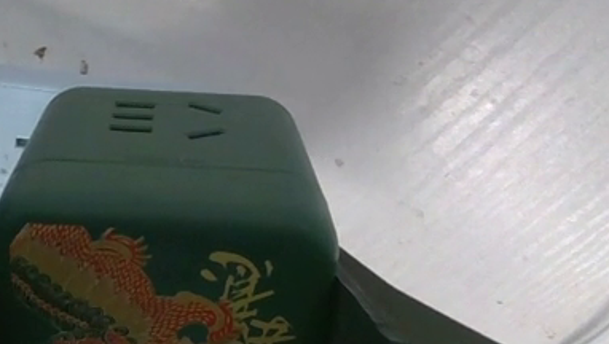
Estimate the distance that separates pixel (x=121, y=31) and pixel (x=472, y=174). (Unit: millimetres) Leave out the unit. 112
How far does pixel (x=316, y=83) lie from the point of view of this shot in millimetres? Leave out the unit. 205
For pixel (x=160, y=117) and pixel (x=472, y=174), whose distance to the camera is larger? pixel (x=472, y=174)
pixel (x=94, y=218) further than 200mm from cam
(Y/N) N
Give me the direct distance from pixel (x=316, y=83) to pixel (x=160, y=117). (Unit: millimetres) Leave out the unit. 80
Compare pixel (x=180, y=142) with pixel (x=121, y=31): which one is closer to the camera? pixel (x=180, y=142)
